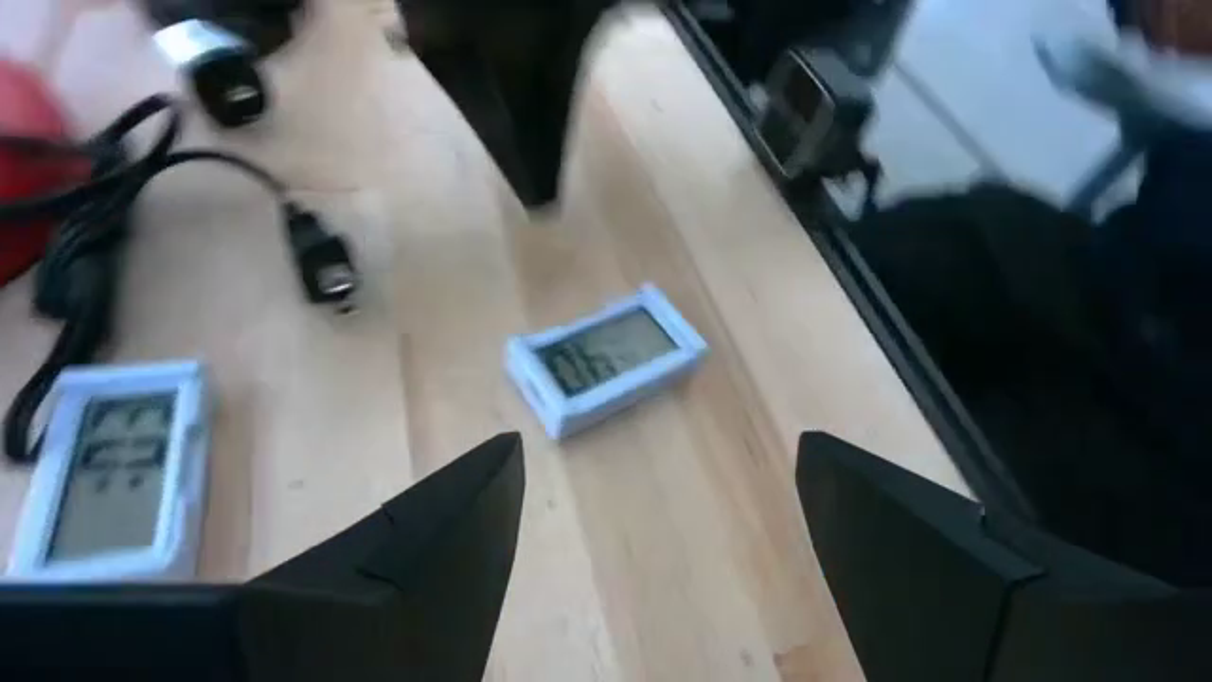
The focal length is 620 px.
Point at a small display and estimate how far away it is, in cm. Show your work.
Location: (116, 476)
Edges: (70, 470), (163, 486)
Apparent span = √((163 - 70)² + (486 - 470)²) = 94 px
True span ≈ 2.3 cm
Distance from the camera = focal length · true span / apparent span = 620 · 2.3 / 94 = 15.2 cm
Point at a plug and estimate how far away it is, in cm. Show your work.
Location: (326, 268)
Edges: (307, 212), (340, 312)
Apparent span = √((340 - 307)² + (312 - 212)²) = 105 px
True span ≈ 3.7 cm
Distance from the camera = focal length · true span / apparent span = 620 · 3.7 / 105 = 21.8 cm
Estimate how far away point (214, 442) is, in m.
0.178
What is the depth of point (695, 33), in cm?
39.3
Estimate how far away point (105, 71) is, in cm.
26.7
